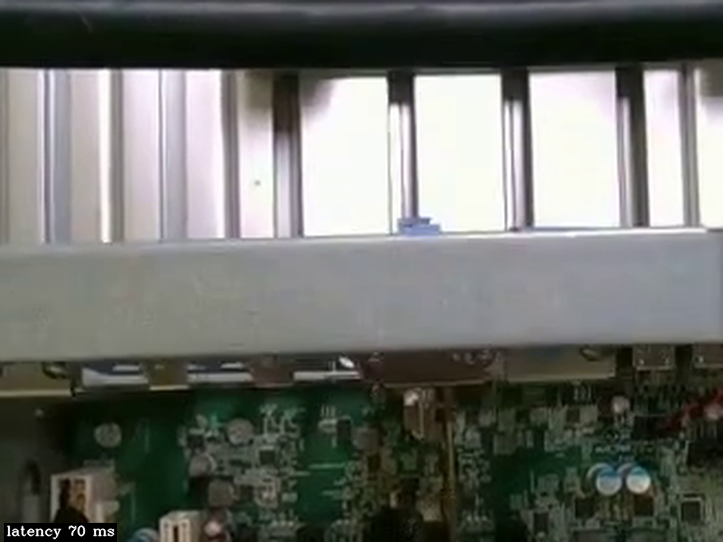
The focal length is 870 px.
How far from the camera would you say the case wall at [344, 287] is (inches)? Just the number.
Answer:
4.8
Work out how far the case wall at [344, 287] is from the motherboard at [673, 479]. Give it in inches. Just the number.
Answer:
7.3
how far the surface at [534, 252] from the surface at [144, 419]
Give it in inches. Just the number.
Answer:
7.3
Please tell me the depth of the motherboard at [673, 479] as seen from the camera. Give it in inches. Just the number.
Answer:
10.4
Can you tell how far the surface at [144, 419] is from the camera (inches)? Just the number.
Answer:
10.8
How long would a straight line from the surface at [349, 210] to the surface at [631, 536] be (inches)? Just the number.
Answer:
5.5
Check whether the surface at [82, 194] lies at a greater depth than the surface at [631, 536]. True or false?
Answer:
true
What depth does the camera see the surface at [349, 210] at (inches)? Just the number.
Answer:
11.8
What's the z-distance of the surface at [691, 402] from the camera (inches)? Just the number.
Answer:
10.5
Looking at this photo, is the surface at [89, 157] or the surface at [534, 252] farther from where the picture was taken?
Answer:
surface at [89, 157]
